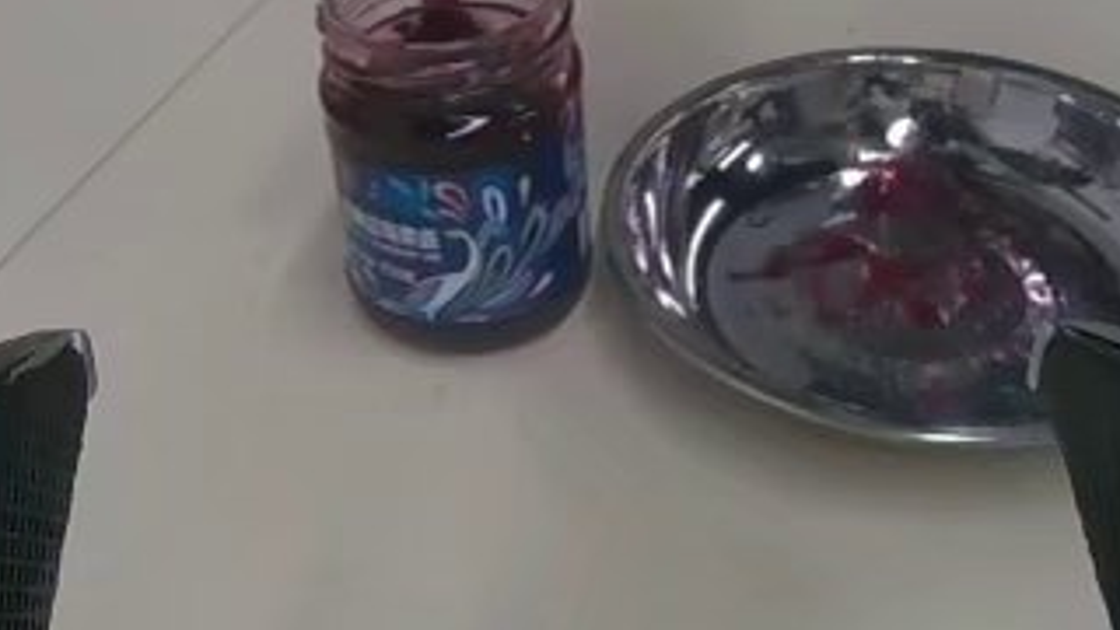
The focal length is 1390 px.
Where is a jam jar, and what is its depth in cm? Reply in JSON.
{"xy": [449, 106], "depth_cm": 28.0}
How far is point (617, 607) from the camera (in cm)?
26.2
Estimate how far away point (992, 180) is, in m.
0.34
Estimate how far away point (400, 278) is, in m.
0.31
